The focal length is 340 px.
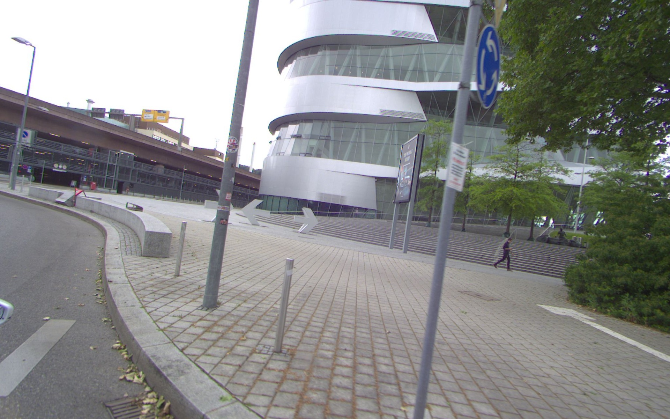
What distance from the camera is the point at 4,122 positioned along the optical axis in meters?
50.9

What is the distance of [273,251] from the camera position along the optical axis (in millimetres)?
10957

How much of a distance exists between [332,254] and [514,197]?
1043 inches

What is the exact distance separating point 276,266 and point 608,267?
28.8 ft

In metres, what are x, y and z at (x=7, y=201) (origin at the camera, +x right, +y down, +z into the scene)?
(-14.94, -0.75, 15.64)

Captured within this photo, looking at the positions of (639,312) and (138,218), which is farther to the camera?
(138,218)

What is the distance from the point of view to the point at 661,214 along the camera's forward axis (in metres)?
9.08

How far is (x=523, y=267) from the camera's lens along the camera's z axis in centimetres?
2114

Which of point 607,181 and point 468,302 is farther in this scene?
point 607,181

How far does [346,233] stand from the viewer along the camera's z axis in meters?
29.7

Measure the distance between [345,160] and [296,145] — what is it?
34.5 feet

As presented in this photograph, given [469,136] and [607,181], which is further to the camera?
[607,181]

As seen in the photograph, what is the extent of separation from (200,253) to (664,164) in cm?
3918

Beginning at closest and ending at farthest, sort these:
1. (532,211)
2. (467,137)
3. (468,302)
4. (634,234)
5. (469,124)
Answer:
(469,124), (467,137), (468,302), (634,234), (532,211)

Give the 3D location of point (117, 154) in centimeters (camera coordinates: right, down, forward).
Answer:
(-3989, -1129, 6267)

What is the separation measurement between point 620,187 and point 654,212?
2731 cm

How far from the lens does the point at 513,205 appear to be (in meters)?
31.4

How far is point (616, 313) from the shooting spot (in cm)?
825

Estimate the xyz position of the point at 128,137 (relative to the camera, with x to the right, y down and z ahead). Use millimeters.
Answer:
(-39691, -15058, 65740)

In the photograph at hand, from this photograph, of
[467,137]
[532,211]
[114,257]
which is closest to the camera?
[467,137]

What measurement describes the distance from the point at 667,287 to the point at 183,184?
83682 mm

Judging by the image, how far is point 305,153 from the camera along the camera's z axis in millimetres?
65021

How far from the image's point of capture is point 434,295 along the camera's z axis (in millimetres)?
7764
